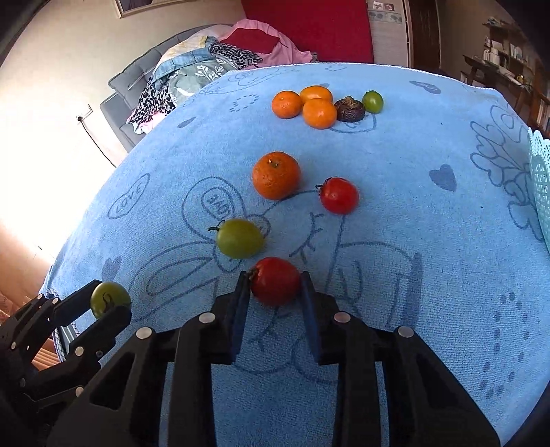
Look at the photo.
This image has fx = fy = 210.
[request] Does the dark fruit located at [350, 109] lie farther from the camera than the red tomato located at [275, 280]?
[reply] Yes
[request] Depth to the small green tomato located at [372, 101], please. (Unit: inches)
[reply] Roughly 8.2 inches from the viewpoint.
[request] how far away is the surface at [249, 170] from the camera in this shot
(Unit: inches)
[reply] Approximately 8.1 inches.
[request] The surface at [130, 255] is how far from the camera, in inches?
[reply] 6.9 inches from the camera.
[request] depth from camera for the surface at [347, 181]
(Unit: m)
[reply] It's 0.142 meters away.
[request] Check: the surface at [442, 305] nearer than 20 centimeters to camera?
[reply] Yes
